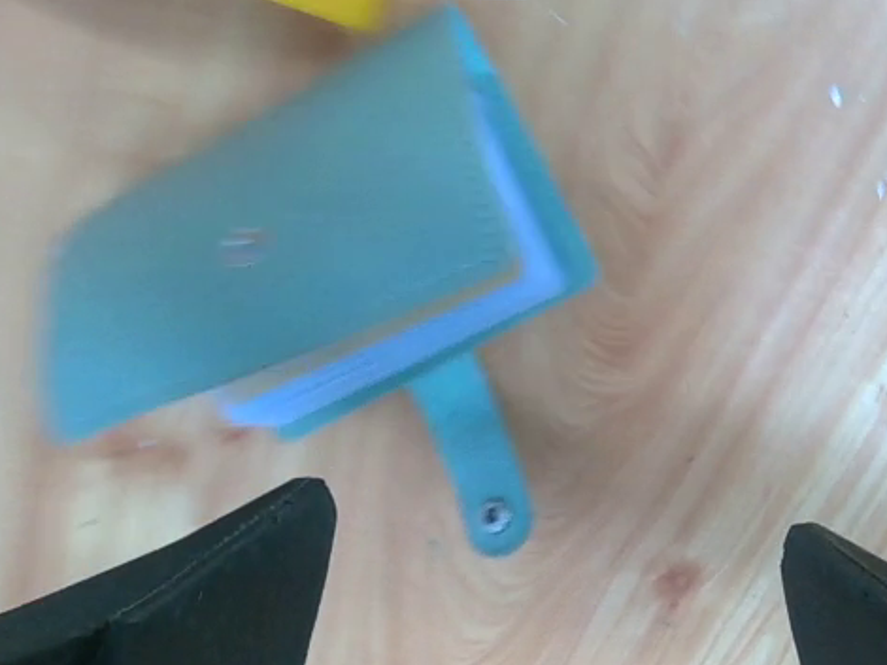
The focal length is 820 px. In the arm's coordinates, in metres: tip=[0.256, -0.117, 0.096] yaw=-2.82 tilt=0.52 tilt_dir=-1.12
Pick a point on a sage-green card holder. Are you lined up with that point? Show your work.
Sage-green card holder: pixel (297, 276)
Where the gripper would land: (572, 389)
Offset right in the image: about -0.050 m
Offset up in the image: about 0.042 m
Image right, in the arm's axes = (cos(yaw), sin(yaw)) = (cos(-2.82), sin(-2.82)) = (-0.949, -0.316)
Image up, in the arm's axes = (-sin(yaw), cos(yaw)) = (0.316, -0.949)
Move = offset right * image right + offset up * image up = -0.050 * (-0.949, -0.316) + 0.042 * (0.316, -0.949) = (0.061, -0.024) m
Goal = tip + move = (0.256, -0.117) + (0.061, -0.024) = (0.317, -0.141) m
Length of the move = sqrt(0.061^2 + (-0.024)^2) = 0.066 m
Lined up (within 0.02 m)? 0.066 >= 0.02, so no
